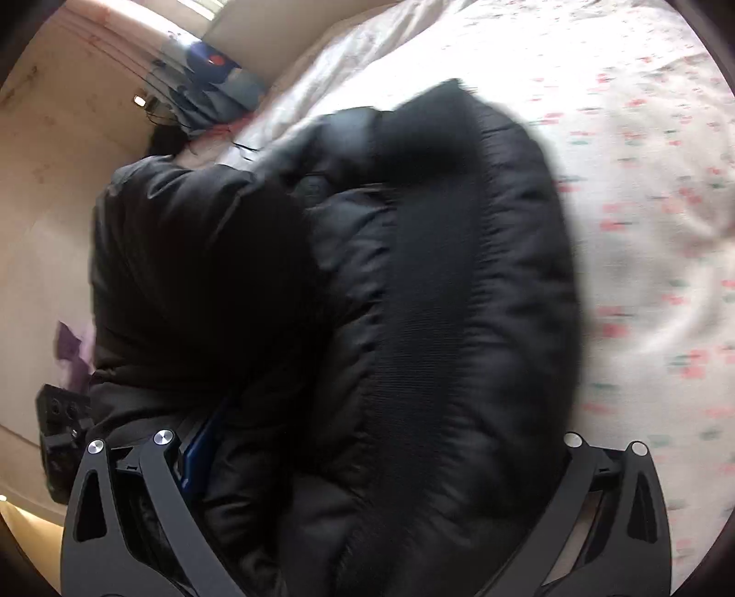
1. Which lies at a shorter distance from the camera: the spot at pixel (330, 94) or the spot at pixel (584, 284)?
spot at pixel (584, 284)
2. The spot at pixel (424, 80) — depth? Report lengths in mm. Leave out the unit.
291
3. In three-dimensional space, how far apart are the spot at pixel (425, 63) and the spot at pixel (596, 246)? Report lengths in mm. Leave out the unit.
379
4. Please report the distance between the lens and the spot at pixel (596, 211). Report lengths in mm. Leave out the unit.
117
